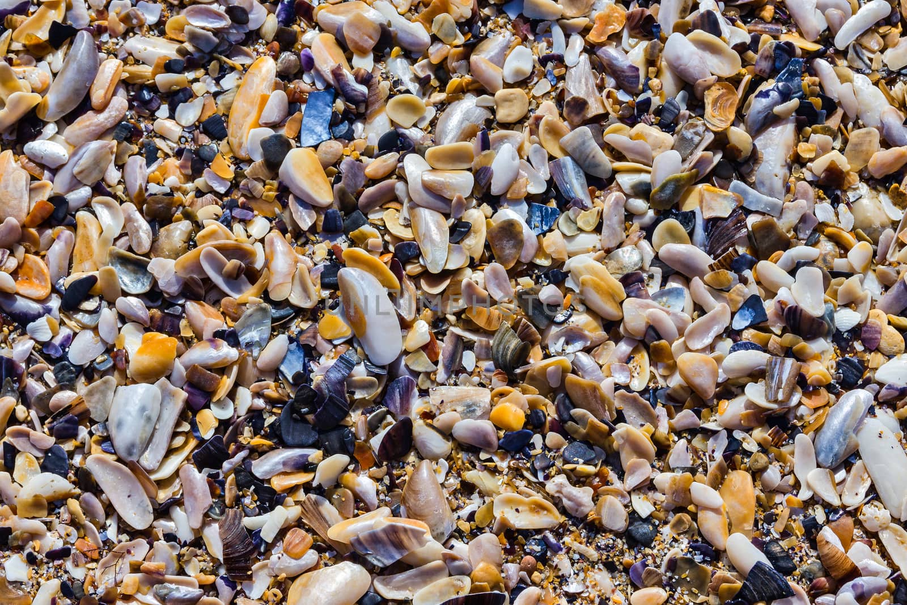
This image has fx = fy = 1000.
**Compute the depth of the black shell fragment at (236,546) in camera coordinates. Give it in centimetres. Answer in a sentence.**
The estimated depth of the black shell fragment at (236,546) from the camera is 27.4 centimetres.

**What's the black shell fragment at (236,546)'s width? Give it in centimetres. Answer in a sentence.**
The span of the black shell fragment at (236,546) from edge to edge is 0.9 centimetres.

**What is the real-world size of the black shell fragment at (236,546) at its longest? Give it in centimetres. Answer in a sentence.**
End to end, the black shell fragment at (236,546) spans about 2.0 centimetres.

